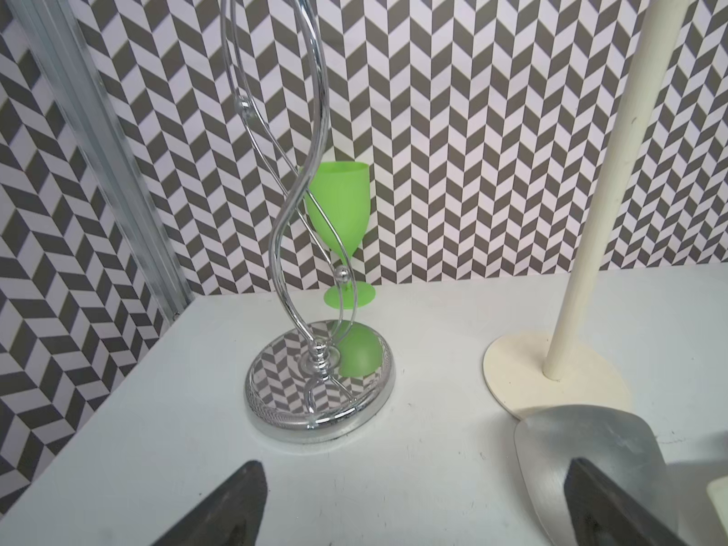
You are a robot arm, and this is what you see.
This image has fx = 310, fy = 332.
- Where along the depth axis is the point at (x=582, y=430), counting from the camera? Roughly is fine.
- 8 in
- Where along the depth axis is the point at (x=551, y=235), counting from the camera? Roughly is fine.
- 19 in
- Where along the depth axis is the point at (x=669, y=77), counting from the camera? Roughly is fine.
- 15 in
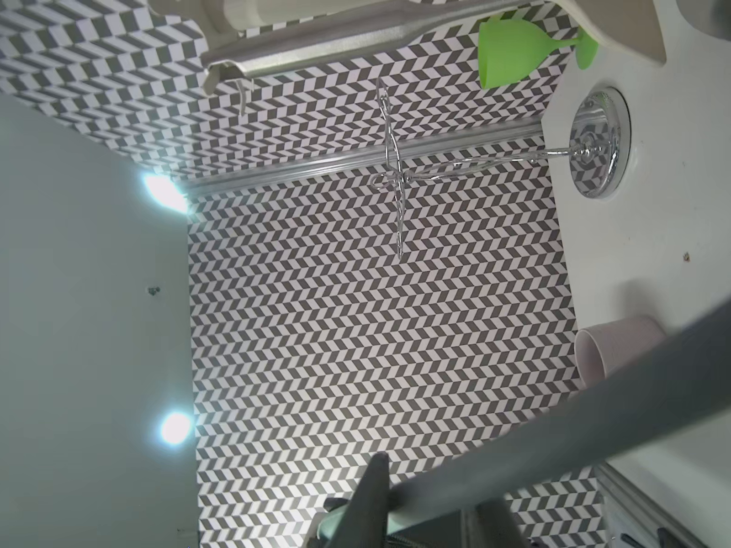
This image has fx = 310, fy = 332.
- Where along the depth axis is the point at (x=638, y=251), counting from the camera? Roughly is fine.
- 14 in
- Where along the depth axis is the point at (x=246, y=503), counting from the camera? Roughly is fine.
- 3 in
- Where along the depth axis is the point at (x=419, y=324), counting from the camera? Roughly is fine.
- 28 in
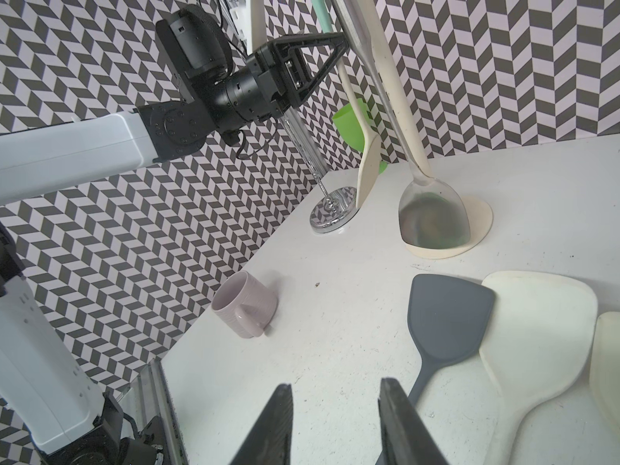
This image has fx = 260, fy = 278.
- Where along the depth axis is the point at (x=346, y=317), counting from the camera? Roughly is fine.
- 16 in
- Where along the depth axis is the point at (x=541, y=419), counting from the camera? Roughly is fine.
- 8 in
- Where along the depth axis is the point at (x=384, y=90), counting from the camera? Roughly is fine.
- 11 in
